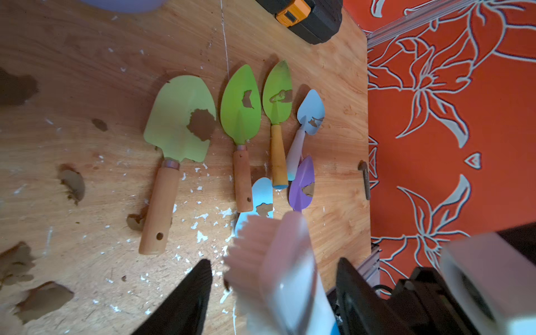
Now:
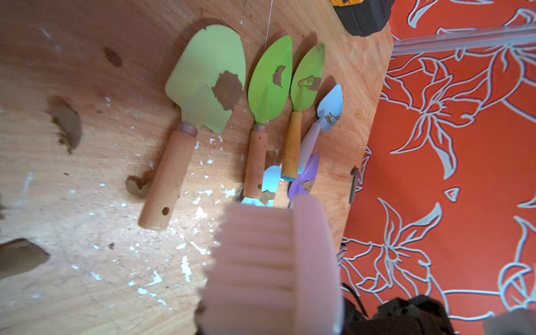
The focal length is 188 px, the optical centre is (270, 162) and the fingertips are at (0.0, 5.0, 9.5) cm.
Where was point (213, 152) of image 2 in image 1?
[201, 179]
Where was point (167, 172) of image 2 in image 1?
[156, 204]
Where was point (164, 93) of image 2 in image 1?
[144, 141]
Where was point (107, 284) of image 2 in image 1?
[126, 314]
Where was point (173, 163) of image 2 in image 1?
[161, 195]
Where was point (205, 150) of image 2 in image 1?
[193, 179]
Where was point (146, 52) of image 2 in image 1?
[125, 113]
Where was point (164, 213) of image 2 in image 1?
[158, 238]
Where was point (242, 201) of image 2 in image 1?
[238, 217]
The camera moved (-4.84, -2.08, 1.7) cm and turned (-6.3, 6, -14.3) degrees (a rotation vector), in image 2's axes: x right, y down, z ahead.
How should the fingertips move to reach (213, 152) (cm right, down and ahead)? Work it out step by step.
In image 1: (201, 179)
Lens distortion: small
Without the rotation = (201, 179) rotated by (6.3, -6, 14.3) degrees = (178, 138)
Parallax in x = 178 - 213 = -35 px
Pixels from centre = 178 - 270 = -92 px
Depth = (focal length * move right - pixels from centre * move ahead) / parallax = (188 * (-4.84) - (-92) * 1.7) / (-35) = (-909.92 - (-156.4)) / (-35) = -753.52 / (-35) = 21.5 cm
Right of the camera = (x - centre x) * depth / focal length = (213 - 270) * 21.5 / 188 = -6.5 cm
Down from the camera = (y - centre y) * depth / focal length = (152 - 162) * 21.5 / 188 = -1.1 cm
From the fingertips = (right, down, depth) - fingertips = (-6.5, -1.1, 21.5) - (0.0, 5.0, 9.5) = (-6.5, -6.1, 12.0) cm
Would the fingertips close on that exact spot? no
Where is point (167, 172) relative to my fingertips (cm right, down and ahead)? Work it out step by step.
In image 1: (156, 204)
Lens distortion: small
Without the rotation = (156, 204) rotated by (6.3, -6, 14.3) degrees = (124, 152)
Parallax in x = 124 - 167 = -43 px
Pixels from centre = 124 - 270 = -146 px
Depth = (focal length * move right - pixels from centre * move ahead) / parallax = (188 * (-4.84) - (-146) * 1.7) / (-43) = (-909.92 - (-248.2)) / (-43) = -661.72 / (-43) = 15.4 cm
Right of the camera = (x - centre x) * depth / focal length = (167 - 270) * 15.4 / 188 = -8.4 cm
Down from the camera = (y - centre y) * depth / focal length = (172 - 162) * 15.4 / 188 = 0.8 cm
From the fingertips = (right, down, depth) - fingertips = (-8.4, 0.8, 15.4) - (0.0, 5.0, 9.5) = (-8.4, -4.2, 5.9) cm
Would the fingertips close on that exact spot? no
